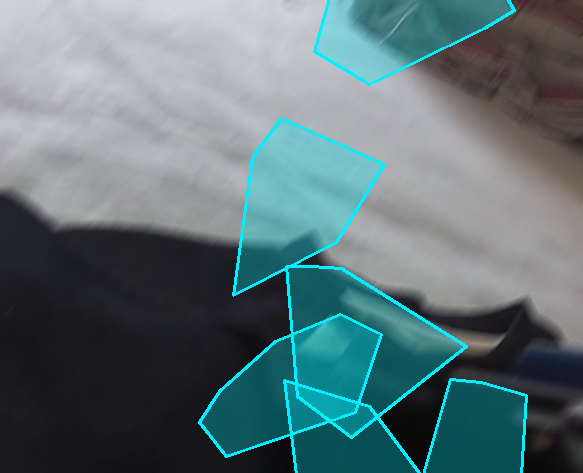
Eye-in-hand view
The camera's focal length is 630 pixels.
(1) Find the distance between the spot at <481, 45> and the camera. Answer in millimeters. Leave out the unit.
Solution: 980
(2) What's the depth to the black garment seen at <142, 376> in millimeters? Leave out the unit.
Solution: 192
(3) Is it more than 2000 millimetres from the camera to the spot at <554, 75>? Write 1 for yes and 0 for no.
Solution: 0
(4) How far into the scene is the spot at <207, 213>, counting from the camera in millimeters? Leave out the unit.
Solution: 318
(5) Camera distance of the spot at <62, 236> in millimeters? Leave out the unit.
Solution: 243
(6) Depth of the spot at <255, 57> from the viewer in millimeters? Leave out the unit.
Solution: 584
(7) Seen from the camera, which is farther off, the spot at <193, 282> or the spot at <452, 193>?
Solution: spot at <452, 193>
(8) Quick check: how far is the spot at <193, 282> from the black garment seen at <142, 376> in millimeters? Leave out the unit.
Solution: 72
